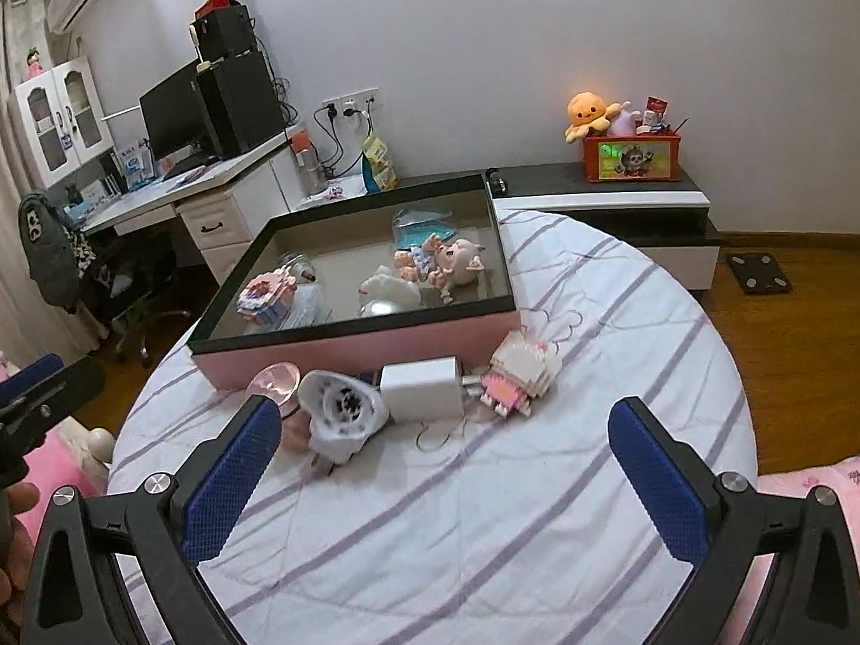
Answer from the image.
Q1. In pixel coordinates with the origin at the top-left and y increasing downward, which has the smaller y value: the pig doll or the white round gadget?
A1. The pig doll.

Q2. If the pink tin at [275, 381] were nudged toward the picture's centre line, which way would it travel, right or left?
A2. Right.

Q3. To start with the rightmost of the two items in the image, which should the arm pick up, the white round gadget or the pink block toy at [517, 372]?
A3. The pink block toy.

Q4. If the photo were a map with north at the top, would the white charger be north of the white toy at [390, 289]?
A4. No.

